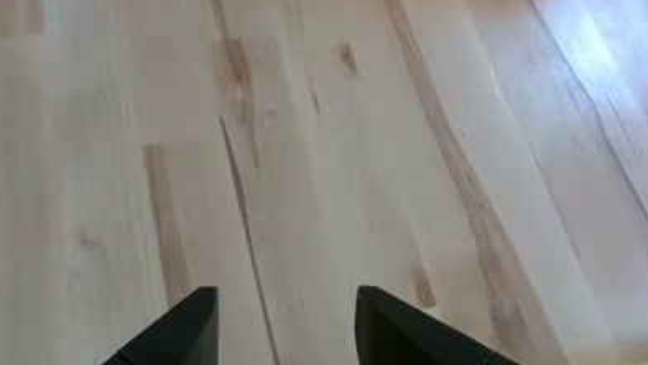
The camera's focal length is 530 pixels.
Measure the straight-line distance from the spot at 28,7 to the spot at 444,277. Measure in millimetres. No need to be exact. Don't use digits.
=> two hundred seventy-five millimetres
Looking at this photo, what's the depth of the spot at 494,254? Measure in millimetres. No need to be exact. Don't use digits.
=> two hundred ninety-seven millimetres
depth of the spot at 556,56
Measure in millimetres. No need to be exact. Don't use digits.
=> three hundred seventy-three millimetres
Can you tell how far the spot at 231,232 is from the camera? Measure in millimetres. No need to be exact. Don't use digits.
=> two hundred sixty-six millimetres
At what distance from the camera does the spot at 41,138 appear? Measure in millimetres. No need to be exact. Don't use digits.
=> two hundred sixty-three millimetres
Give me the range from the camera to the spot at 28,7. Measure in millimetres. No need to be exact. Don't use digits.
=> two hundred ninety-five millimetres
